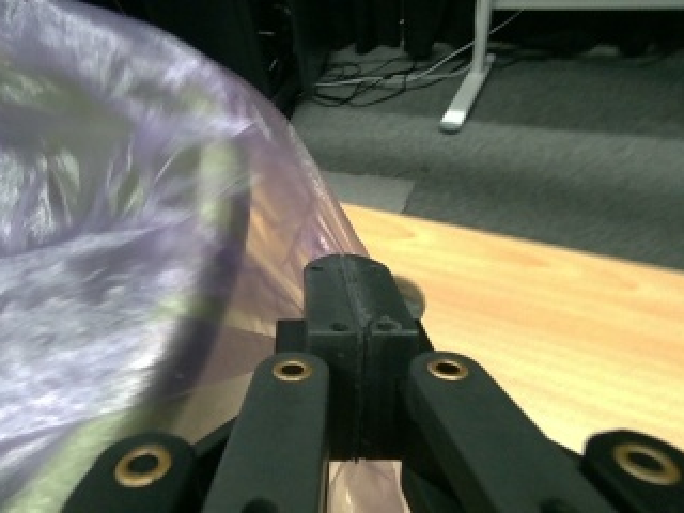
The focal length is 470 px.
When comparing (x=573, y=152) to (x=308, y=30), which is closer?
(x=573, y=152)

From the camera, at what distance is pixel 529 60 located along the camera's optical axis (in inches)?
71.79

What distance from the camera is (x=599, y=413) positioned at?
25.4cm

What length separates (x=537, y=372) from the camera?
272mm

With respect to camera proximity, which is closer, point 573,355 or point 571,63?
point 573,355

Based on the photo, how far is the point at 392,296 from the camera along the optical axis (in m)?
0.095

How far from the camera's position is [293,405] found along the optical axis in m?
0.062

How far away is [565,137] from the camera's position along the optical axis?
4.869 ft

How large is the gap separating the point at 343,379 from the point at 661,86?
1943mm

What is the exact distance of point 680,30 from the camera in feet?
5.493

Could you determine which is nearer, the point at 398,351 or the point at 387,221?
the point at 398,351

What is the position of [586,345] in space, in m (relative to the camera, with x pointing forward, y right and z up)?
(0.282, 0.141, -0.052)

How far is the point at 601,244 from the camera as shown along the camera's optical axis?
1189mm

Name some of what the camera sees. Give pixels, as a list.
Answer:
- bag [43, 266]

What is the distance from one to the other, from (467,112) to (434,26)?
486 millimetres

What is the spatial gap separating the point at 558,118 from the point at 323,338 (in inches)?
66.76

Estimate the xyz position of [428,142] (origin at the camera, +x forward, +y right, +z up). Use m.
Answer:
(1.542, 0.278, 0.373)

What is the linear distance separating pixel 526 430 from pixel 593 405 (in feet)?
0.768
